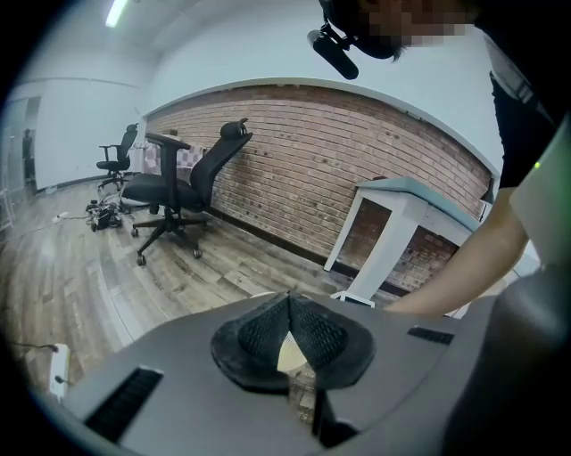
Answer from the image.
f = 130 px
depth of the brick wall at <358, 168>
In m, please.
0.877
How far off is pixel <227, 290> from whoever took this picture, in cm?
69.7
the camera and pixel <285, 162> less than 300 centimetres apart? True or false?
true
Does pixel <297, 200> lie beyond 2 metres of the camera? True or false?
false
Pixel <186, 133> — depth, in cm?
134.4
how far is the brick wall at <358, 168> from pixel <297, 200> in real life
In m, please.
0.532
